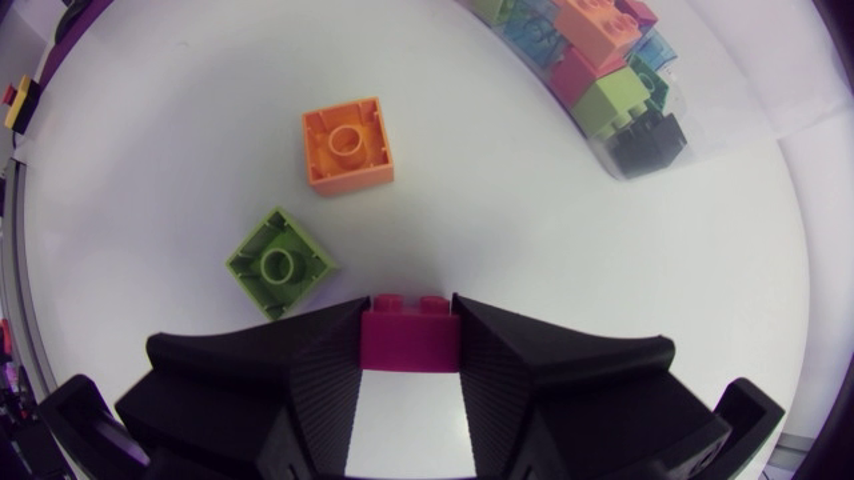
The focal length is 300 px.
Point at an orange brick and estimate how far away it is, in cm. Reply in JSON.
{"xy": [348, 155], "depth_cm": 11.0}
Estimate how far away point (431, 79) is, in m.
0.141
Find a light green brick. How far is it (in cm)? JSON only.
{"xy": [611, 102], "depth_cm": 10.7}
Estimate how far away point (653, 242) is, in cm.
13.3
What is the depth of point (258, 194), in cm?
12.7
